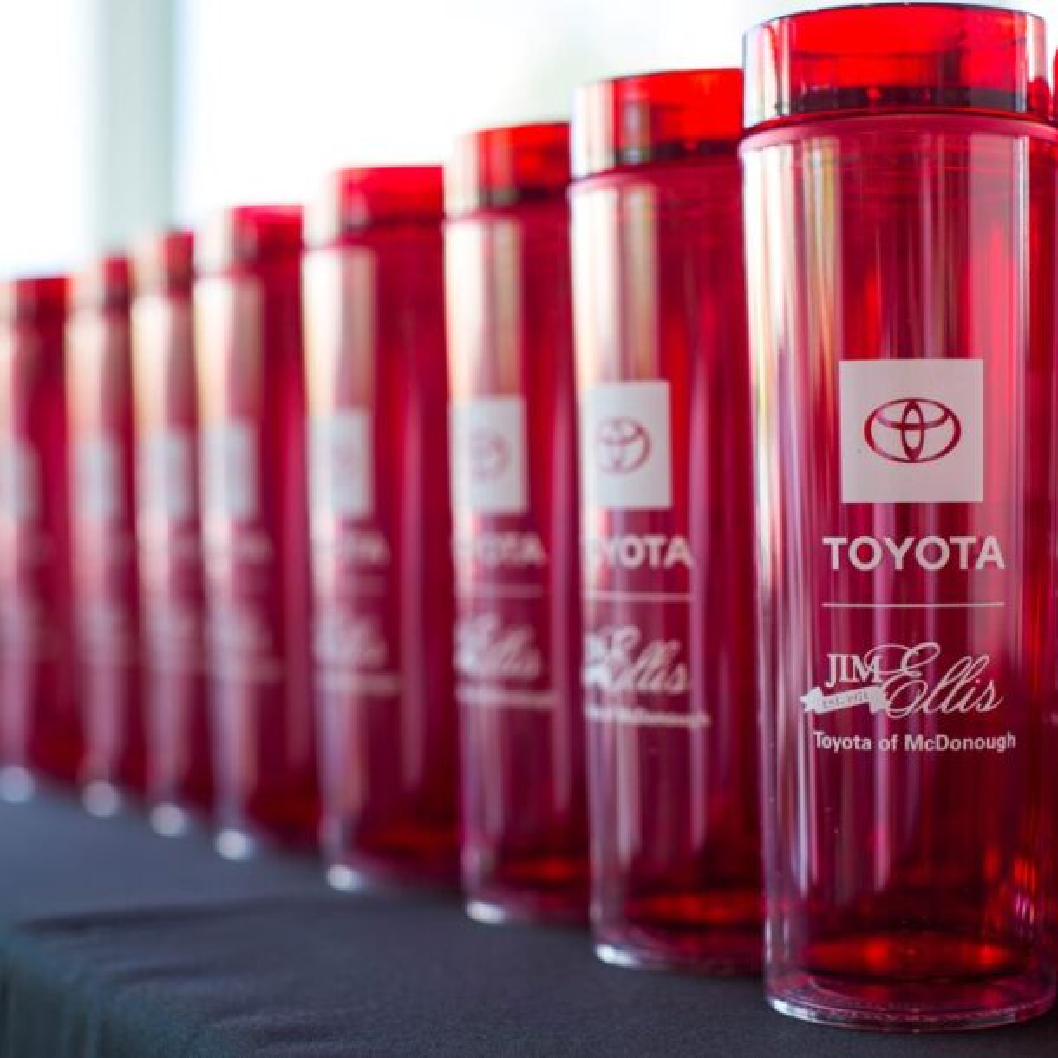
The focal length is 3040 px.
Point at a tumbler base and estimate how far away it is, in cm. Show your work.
Location: (685, 932)
Endpoints: (595, 935), (760, 930)
Size in pixels = sqrt((760 - 595)**2 + (935 - 930)**2) = 165 px
Actual size ~ 3.8 cm
Depth = focal length * actual size / size in pixels = 3040 * 3.8 / 165 = 70.0 cm
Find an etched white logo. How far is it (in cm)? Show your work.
Location: (906, 684)
Endpoints: (802, 696), (994, 682)
Size in pixels = sqrt((994 - 802)**2 + (696 - 682)**2) = 193 px
Actual size ~ 4.0 cm
Depth = focal length * actual size / size in pixels = 3040 * 4.0 / 193 = 63.0 cm
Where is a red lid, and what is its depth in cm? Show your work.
Location: (654, 118)
Endpoints: (573, 136), (741, 99)
Size in pixels = sqrt((741 - 573)**2 + (136 - 99)**2) = 172 px
Actual size ~ 3.9 cm
Depth = focal length * actual size / size in pixels = 3040 * 3.9 / 172 = 68.9 cm
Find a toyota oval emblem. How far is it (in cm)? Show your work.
Location: (913, 431)
Endpoints: (864, 431), (961, 429)
Size in pixels = sqrt((961 - 864)**2 + (431 - 429)**2) = 97 px
Actual size ~ 2.0 cm
Depth = focal length * actual size / size in pixels = 3040 * 2.0 / 97 = 62.7 cm
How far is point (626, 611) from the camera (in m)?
0.704
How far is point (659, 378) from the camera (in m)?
0.701
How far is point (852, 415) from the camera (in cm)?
63.5
